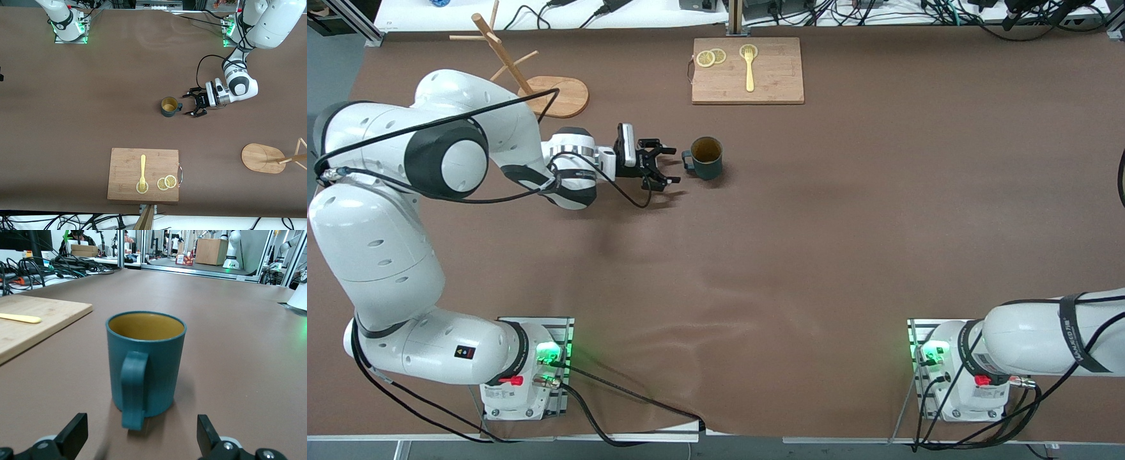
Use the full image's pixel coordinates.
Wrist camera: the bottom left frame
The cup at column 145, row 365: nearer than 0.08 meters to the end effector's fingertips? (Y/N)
Y
